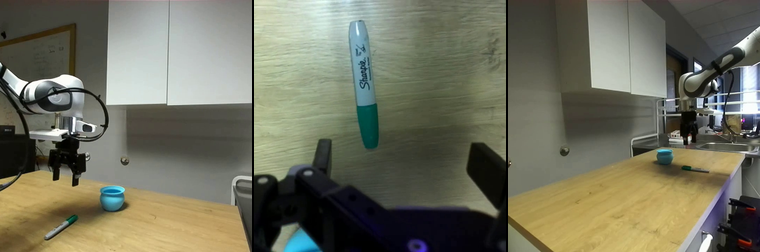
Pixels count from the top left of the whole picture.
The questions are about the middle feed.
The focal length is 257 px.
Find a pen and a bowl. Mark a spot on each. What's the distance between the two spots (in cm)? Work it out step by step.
Pen: at (364, 84), depth ≈ 27.5 cm
Bowl: at (301, 241), depth ≈ 32.3 cm
Offset across the image ≈ 20.5 cm
Depth offset = 32.3 - 27.5 = 4.8 cm
Distance = √(offset across the image² + depth offset²) = √(20.5² + 4.8²) = 21.1 cm
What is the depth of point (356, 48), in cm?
26.5
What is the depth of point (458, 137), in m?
0.308
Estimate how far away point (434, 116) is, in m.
0.300
